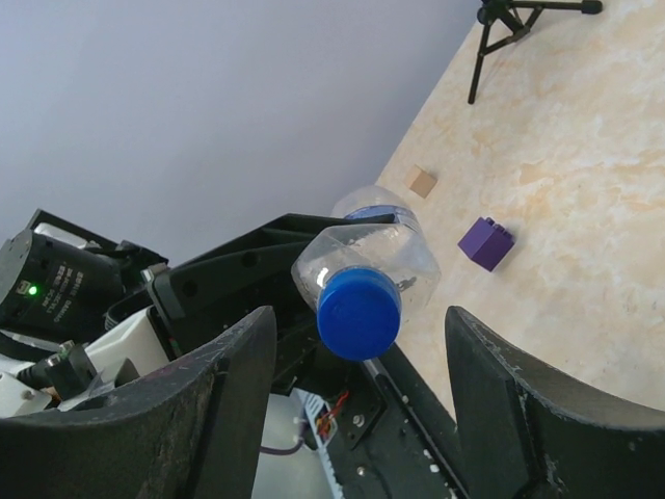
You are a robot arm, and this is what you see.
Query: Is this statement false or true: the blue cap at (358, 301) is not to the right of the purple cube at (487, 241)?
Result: True.
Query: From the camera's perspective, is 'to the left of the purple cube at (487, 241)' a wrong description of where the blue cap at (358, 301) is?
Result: No.
